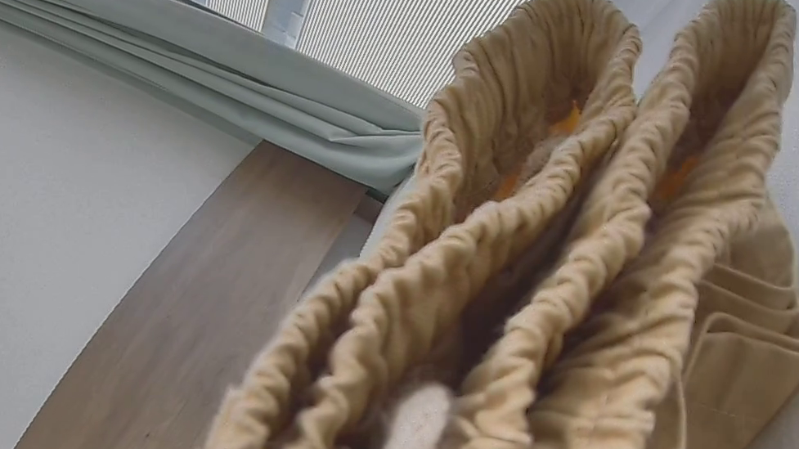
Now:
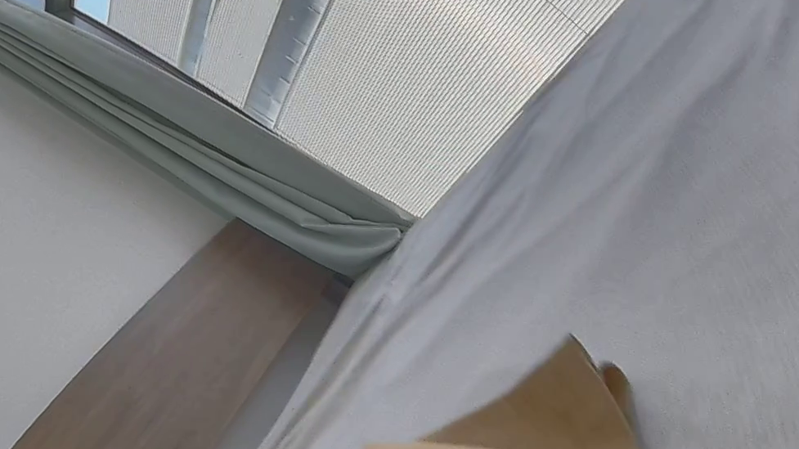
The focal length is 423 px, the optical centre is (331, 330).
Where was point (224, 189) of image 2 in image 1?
[247, 113]
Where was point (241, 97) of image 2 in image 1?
[256, 26]
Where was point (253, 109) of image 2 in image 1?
[270, 35]
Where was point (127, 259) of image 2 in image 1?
[154, 193]
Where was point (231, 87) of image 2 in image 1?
[244, 17]
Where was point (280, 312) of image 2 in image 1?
[315, 231]
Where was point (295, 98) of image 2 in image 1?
[313, 11]
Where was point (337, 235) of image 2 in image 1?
[368, 147]
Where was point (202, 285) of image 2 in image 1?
[232, 211]
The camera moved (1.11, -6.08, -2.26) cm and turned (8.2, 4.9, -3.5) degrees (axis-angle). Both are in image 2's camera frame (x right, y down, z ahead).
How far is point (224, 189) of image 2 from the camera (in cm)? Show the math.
Same point in image 1: (247, 113)
Lens distortion: too large to triangulate
Depth ~ 127.7 cm
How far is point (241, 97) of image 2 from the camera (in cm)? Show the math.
Same point in image 1: (256, 26)
Lens distortion: too large to triangulate
Depth ~ 119.0 cm
